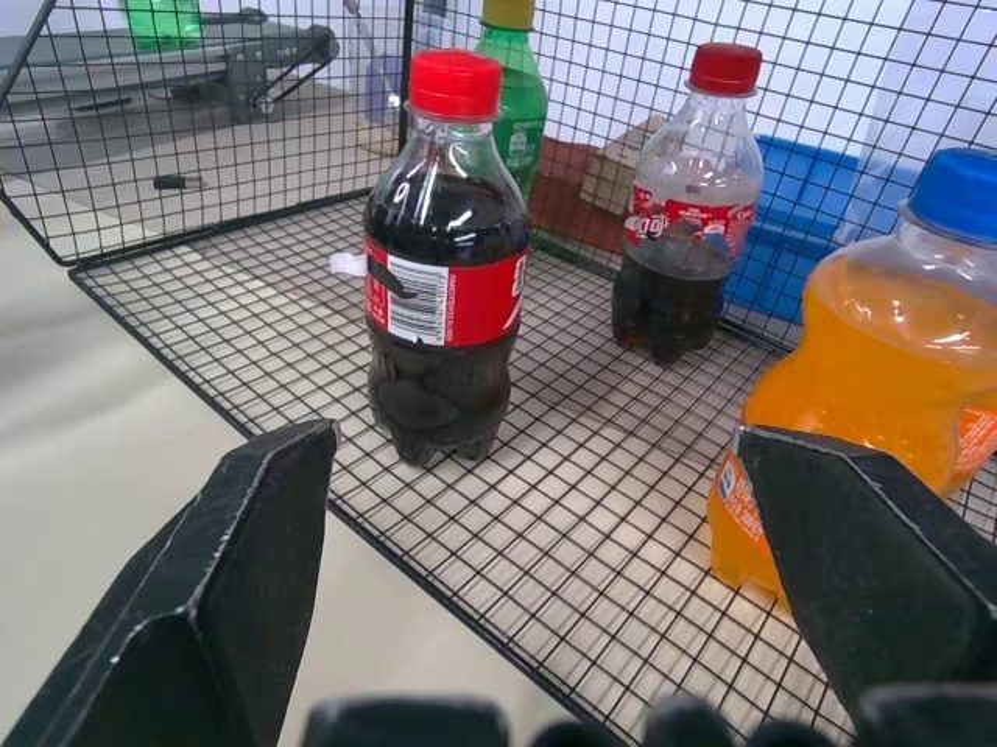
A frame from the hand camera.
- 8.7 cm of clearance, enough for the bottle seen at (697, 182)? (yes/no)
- yes
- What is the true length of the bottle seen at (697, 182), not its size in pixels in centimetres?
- 15.9 cm
